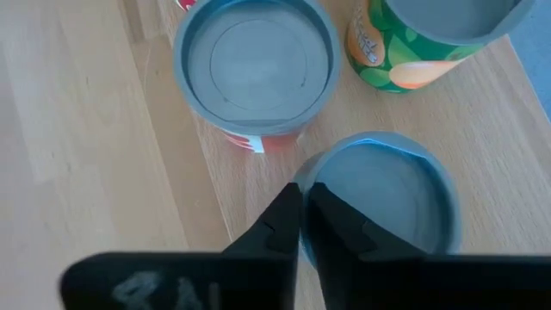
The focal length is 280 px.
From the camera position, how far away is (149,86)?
21.4 centimetres

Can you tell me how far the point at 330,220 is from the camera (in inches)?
3.06

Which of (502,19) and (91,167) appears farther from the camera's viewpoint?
(91,167)

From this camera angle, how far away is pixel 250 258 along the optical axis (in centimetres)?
3.4

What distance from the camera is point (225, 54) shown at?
0.11 metres

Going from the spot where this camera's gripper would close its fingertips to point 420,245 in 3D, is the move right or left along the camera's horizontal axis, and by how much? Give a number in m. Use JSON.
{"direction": "right", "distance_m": 0.050}

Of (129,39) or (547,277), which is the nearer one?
(547,277)

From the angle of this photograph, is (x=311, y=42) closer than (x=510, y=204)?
Yes

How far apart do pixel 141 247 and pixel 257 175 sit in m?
0.11

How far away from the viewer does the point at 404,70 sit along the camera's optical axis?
14.0cm

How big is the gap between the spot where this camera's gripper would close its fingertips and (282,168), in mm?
53

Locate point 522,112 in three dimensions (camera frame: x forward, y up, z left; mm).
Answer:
(163, 24, -146)

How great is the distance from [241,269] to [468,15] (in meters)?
0.14

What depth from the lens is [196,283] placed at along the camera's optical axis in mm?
34

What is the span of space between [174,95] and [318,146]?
121 millimetres

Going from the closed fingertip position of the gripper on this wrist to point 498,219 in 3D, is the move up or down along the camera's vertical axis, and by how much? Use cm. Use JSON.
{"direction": "down", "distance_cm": 1.9}

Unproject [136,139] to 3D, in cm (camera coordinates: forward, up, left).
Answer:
(20.8, 1.0, 10.4)

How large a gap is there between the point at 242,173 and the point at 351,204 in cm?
6.9

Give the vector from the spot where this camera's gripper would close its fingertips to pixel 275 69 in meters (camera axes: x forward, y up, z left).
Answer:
(0.003, 0.052, 0.010)

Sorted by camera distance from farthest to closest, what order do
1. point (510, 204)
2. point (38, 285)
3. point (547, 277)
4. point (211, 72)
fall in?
point (38, 285)
point (510, 204)
point (211, 72)
point (547, 277)

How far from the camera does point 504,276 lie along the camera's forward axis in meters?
0.03

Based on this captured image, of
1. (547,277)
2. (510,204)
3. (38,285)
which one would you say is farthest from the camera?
(38,285)

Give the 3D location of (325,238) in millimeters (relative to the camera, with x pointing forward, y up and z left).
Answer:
(84, -26, -15)

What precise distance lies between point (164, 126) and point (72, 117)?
0.237 ft

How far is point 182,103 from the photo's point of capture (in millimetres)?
212

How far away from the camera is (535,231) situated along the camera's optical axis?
153 mm

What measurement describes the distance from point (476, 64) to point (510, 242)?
10.5 centimetres
